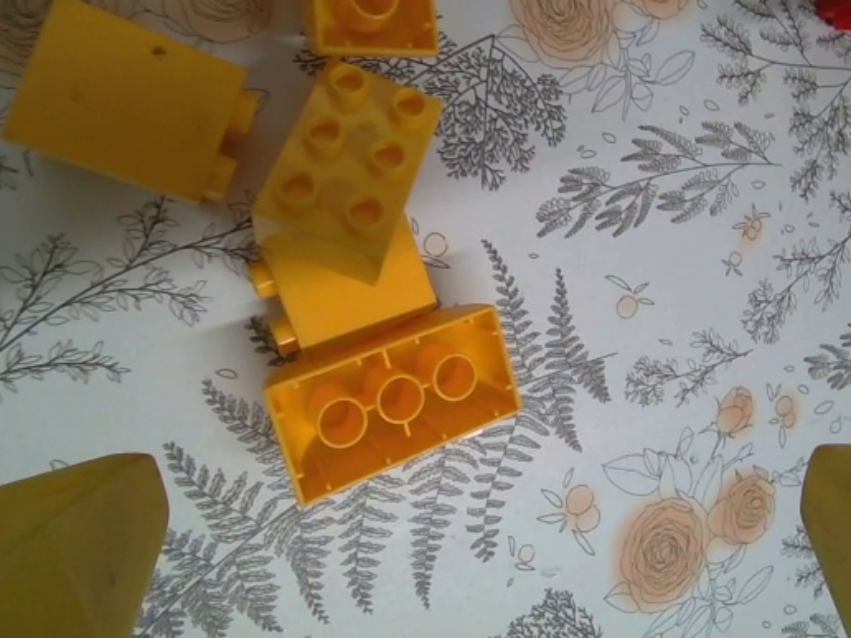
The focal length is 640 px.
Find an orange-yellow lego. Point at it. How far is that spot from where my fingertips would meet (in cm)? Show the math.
Where the fingertips would meet: at (483, 478), depth ≈ 9.4 cm
Orange-yellow lego: at (119, 101), depth ≈ 13.2 cm
Forward = object depth - fingertip depth = 13.2 - 9.4 = 3.8 cm
Right of the fingertips ≈ -7.4 cm
Down from the fingertips ≈ -6.4 cm
Straight-line distance = √(forward² + right² + down²) = √(3.8² + (-7.4)² + (-6.4)²) = 10.5 cm
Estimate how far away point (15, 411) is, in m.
0.151
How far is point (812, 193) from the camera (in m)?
0.258
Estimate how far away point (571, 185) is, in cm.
21.2
